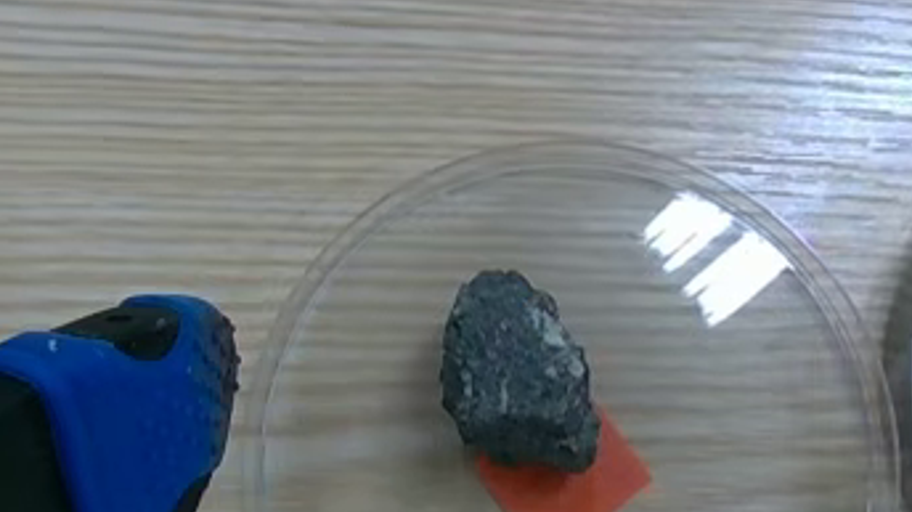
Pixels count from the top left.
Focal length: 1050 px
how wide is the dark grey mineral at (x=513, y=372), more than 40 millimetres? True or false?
False.
